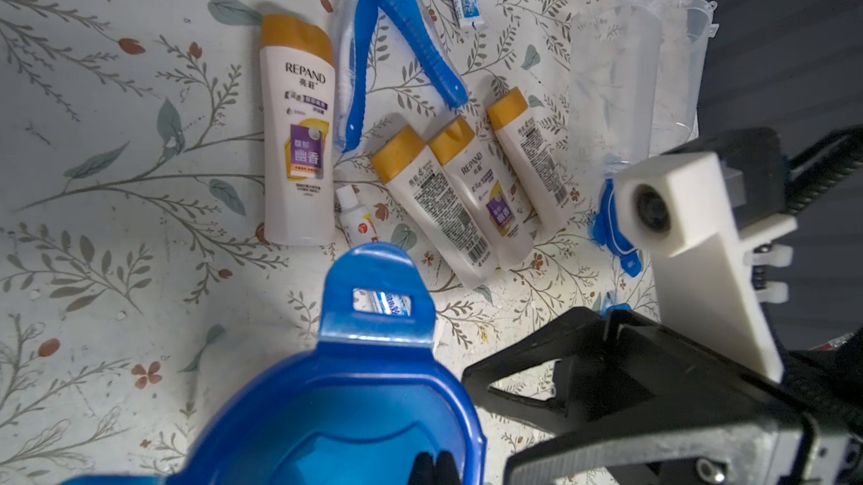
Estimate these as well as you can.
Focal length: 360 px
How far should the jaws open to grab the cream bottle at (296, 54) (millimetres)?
around 35 mm
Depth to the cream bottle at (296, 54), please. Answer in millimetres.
around 199 mm
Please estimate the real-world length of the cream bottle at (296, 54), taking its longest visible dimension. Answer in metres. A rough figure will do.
around 0.12 m
